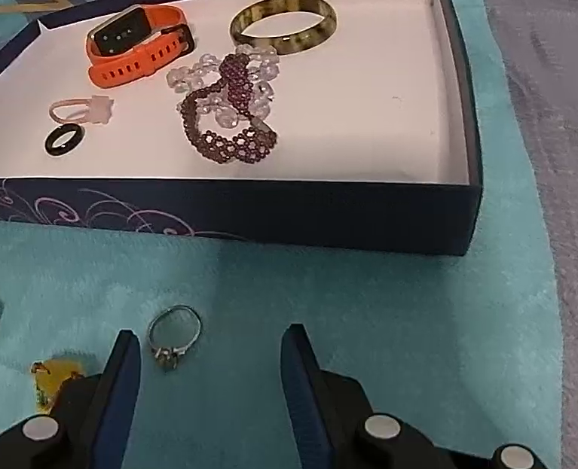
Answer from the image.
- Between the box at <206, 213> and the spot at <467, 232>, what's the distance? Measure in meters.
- 0.084 m.
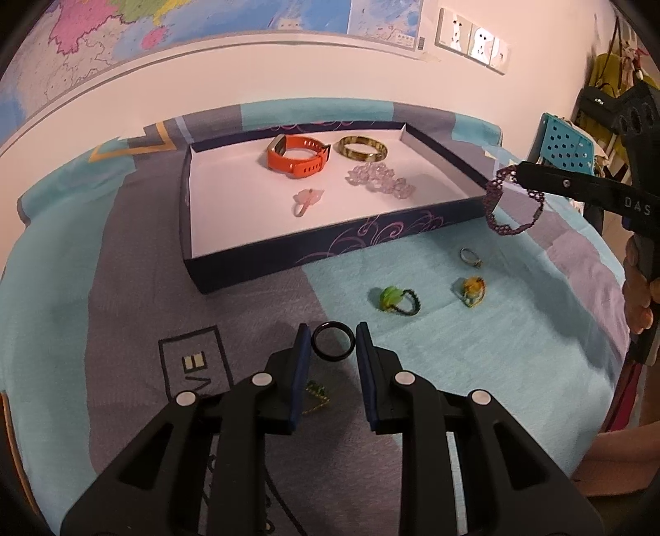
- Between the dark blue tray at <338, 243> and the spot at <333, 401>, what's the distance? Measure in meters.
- 0.098 m.
